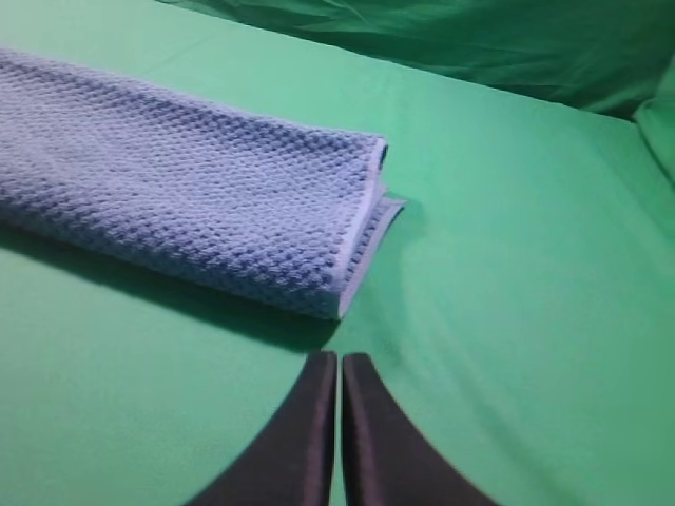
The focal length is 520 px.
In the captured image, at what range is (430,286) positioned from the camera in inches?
13.43

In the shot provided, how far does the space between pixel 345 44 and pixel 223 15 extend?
0.600 feet

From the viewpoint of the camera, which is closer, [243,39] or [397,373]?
[397,373]

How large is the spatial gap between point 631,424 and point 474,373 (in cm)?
8.5

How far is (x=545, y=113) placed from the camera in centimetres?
61.4

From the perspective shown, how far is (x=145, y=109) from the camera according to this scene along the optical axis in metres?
0.409

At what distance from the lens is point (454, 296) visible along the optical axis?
33.7cm

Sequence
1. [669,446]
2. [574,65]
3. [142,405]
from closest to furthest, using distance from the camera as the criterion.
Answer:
[142,405] < [669,446] < [574,65]

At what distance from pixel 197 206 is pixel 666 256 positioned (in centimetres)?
35.7

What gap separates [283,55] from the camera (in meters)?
0.632

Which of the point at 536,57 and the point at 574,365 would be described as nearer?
the point at 574,365

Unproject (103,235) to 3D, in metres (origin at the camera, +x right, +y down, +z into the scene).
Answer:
(-0.133, -0.002, 0.299)

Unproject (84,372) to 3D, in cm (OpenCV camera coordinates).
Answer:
(-12.2, 6.4, 25.3)

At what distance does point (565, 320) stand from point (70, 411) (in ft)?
0.937

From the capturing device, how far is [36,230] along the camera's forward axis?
1.025ft

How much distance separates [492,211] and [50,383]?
0.329 m

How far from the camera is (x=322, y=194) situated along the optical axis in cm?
36.6

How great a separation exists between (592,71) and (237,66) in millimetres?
430

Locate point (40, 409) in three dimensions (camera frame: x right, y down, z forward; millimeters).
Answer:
(-133, 76, 235)

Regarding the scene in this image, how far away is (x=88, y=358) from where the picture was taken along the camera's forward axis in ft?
0.850

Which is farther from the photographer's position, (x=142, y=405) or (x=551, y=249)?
(x=551, y=249)

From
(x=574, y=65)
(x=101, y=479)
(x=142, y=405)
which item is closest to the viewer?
(x=101, y=479)

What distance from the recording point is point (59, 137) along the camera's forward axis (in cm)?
37.1
